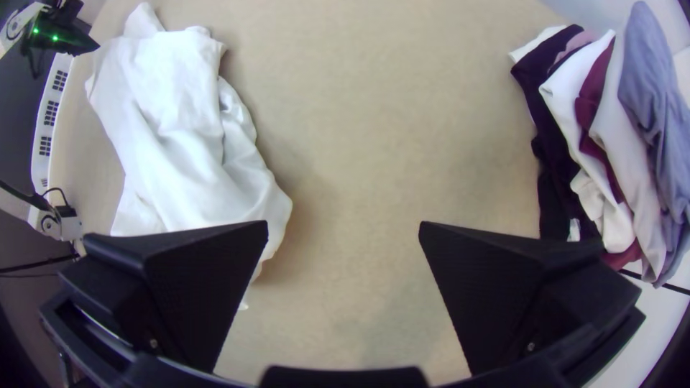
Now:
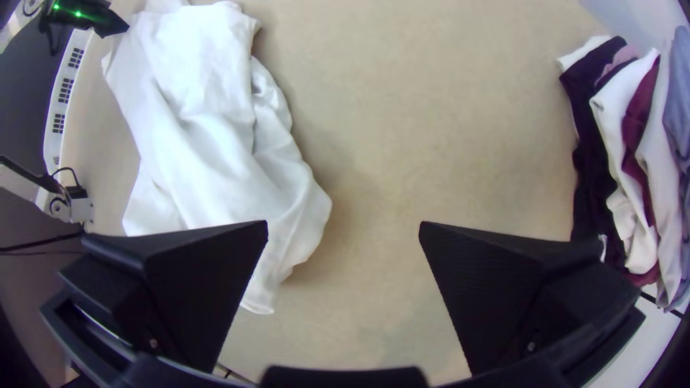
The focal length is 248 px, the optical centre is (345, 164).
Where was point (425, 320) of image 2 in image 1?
[396, 313]
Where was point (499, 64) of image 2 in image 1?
[448, 65]
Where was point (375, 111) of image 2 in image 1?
[330, 119]
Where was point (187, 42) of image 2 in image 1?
[162, 65]
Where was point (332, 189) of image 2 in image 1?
[293, 192]
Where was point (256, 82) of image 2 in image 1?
[223, 100]
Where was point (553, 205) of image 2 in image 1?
[515, 194]
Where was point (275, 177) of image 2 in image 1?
[241, 183]
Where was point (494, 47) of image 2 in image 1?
[443, 50]
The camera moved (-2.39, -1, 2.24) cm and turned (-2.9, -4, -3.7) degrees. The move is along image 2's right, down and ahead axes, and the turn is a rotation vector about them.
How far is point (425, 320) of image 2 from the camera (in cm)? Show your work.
Same point in image 1: (396, 313)
Lens distortion: too large to triangulate
Depth by eye ≈ 22.7 cm
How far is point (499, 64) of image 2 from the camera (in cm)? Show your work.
Same point in image 1: (448, 65)
Lens distortion: too large to triangulate
Depth by eye ≈ 21.7 cm
